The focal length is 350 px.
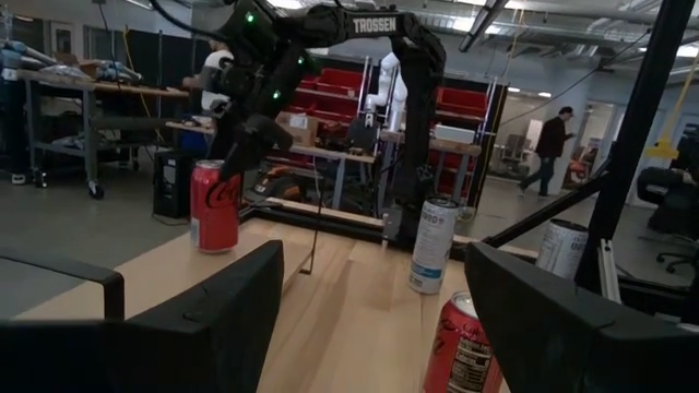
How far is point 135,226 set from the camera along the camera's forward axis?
9.342 feet

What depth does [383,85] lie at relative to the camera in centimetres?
287.6

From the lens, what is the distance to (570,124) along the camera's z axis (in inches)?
177.61

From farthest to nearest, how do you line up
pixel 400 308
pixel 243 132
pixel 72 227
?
1. pixel 72 227
2. pixel 400 308
3. pixel 243 132

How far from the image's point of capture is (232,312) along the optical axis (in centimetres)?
6.4

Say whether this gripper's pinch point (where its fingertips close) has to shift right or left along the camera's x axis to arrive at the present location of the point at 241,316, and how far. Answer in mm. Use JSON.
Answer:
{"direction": "left", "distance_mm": 31}

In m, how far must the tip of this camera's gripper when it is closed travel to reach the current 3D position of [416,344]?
0.383

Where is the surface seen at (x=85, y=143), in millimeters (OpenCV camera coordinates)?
(-2531, -539, 3327)

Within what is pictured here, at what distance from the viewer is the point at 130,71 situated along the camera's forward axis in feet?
12.166

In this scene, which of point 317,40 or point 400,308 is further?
point 400,308

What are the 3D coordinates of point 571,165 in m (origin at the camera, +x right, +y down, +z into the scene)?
(2.813, -0.446, 4.490)

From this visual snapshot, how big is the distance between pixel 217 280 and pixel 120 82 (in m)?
4.346

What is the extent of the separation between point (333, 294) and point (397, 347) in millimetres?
136

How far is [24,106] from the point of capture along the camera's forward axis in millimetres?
3358

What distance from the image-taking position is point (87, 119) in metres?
3.320

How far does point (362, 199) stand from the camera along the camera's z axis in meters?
3.380

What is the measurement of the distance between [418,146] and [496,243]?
0.265 m

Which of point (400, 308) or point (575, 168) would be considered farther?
point (575, 168)

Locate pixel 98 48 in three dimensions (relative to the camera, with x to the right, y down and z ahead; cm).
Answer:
(-294.2, -176.4, 406.5)

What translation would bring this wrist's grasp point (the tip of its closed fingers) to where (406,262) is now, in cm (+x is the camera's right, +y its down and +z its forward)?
(9.8, 10.4, 59.0)

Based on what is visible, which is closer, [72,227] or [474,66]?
[72,227]

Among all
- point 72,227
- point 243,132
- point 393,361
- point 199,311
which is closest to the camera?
point 199,311

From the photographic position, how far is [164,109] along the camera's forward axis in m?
3.876

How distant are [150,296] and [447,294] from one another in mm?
439

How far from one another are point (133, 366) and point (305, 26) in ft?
1.618

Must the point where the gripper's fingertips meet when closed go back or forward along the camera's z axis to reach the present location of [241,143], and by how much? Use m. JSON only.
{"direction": "forward", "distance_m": 0.345}

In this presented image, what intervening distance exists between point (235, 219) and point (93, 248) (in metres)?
2.465
